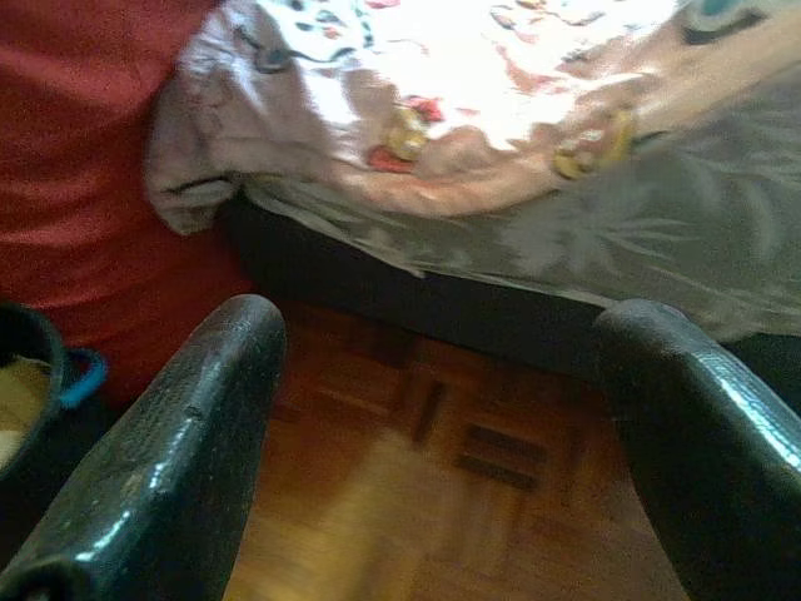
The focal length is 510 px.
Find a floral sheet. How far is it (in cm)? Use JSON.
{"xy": [421, 107], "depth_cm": 52.1}
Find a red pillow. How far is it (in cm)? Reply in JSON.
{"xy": [118, 53], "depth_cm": 54.5}
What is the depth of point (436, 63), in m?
0.541
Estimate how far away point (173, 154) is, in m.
0.655
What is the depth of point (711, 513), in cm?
6.6
